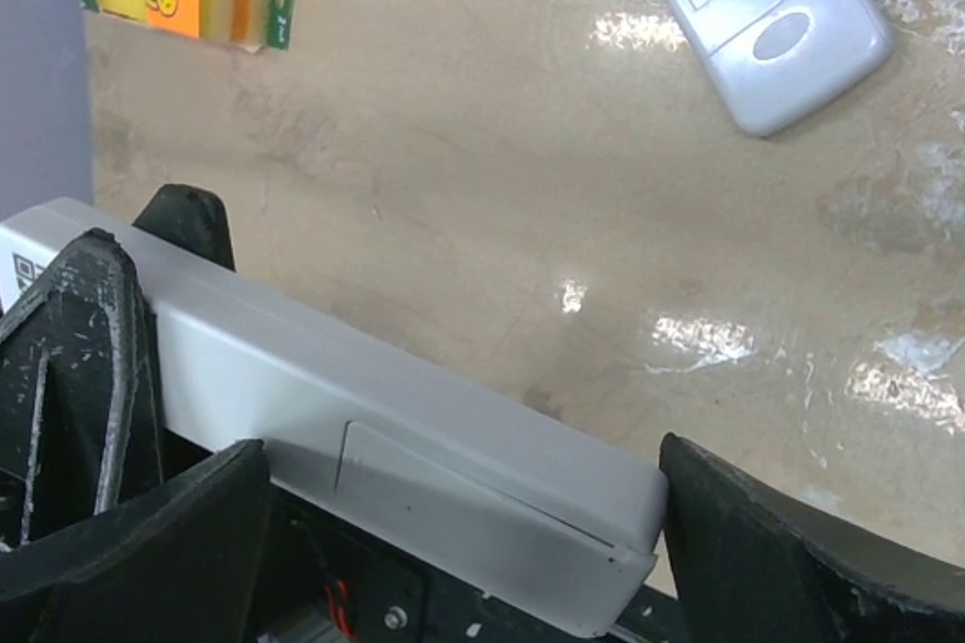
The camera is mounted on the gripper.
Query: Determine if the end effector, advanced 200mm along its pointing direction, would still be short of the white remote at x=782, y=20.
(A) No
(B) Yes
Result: A
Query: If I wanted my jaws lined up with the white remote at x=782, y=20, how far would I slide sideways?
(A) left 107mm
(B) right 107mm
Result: B
